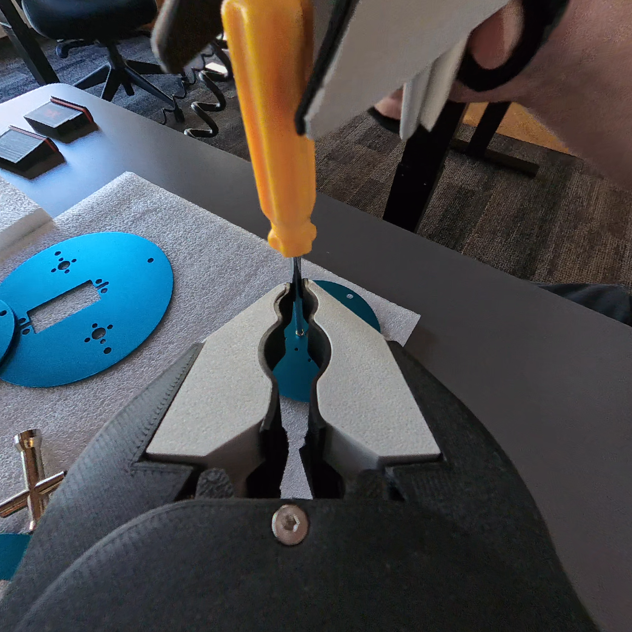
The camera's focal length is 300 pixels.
Tell me how far it is between the large blue slotted plate @ (82, 311) and the yellow-handled screwdriver @ (279, 126). Answer in meters. No need to be exact. Leave out the unit.
0.19

From this vantage point, how far off is the small blue round plate @ (296, 377)? Answer in meters. No need to be exact. Leave out the unit.
0.17

Could you estimate how far the yellow-handled screwdriver @ (279, 126) is from the camera? Answer in meters. No need to be exact. Leave out the unit.
0.07

Distance between the metal cross wrench @ (31, 475) and the small blue round plate @ (296, 377) please
Answer in meters. No need to be exact. Leave out the unit.
0.13

The large blue slotted plate @ (82, 311) — depth? Answer in meters. No need to be exact. Leave out the unit.
0.19

Which one is closer to the lens, the surface at (247, 366) or the metal cross wrench @ (31, 475), in this image?
surface at (247, 366)

What's the camera's distance to the surface at (153, 169)? Answer in meters. No need to be exact. Leave out the unit.
0.27

Quick one: the surface at (122, 395) nearer the lens than the surface at (514, 500)? (Y/N)
N

